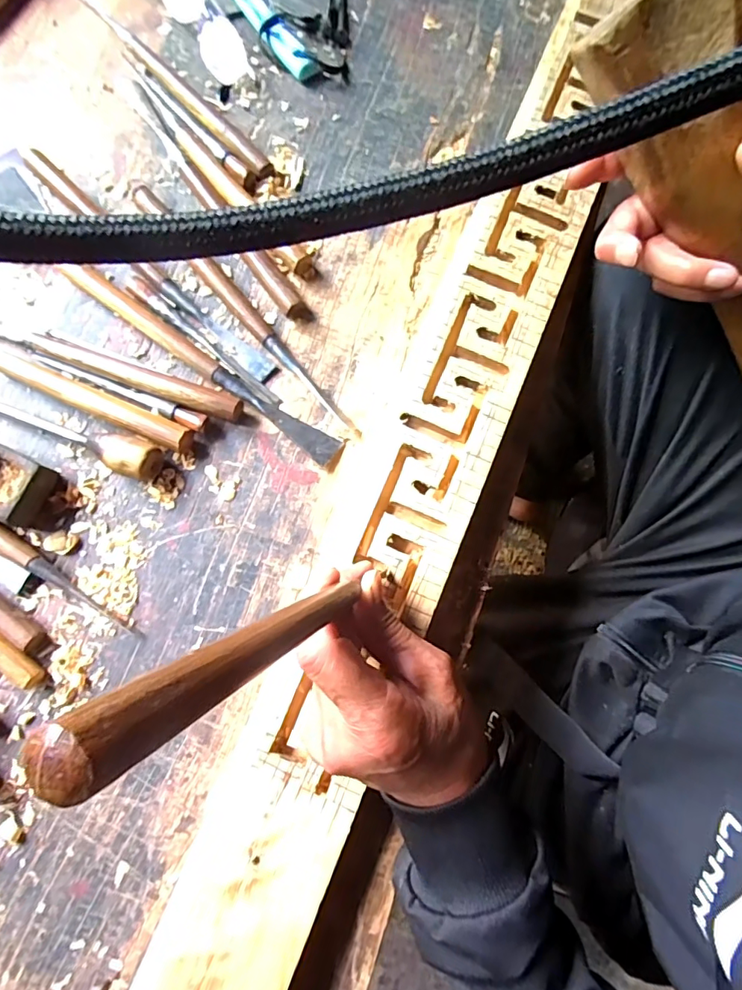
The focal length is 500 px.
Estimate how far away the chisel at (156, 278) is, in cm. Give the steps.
Edges: (22, 157), (267, 378)
True size ≈ 25.4 cm
Size in pixels = sqrt((267 - 22)^2 + (378 - 157)^2) = 330 px
Distance = focal length * true size / size in pixels = 500 * 25.4 / 330 = 38.5 cm
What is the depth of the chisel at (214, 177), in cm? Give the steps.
Edges: (136, 74), (311, 320)
True size ≈ 24.1 cm
Size in pixels = sqrt((311 - 136)^2 + (320 - 74)^2) = 302 px
Distance = focal length * true size / size in pixels = 500 * 24.1 / 302 = 39.9 cm
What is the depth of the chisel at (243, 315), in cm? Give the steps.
Edges: (136, 184), (361, 435)
True size ≈ 25.7 cm
Size in pixels = sqrt((361 - 136)^2 + (435 - 184)^2) = 337 px
Distance = focal length * true size / size in pixels = 500 * 25.7 / 337 = 38.1 cm
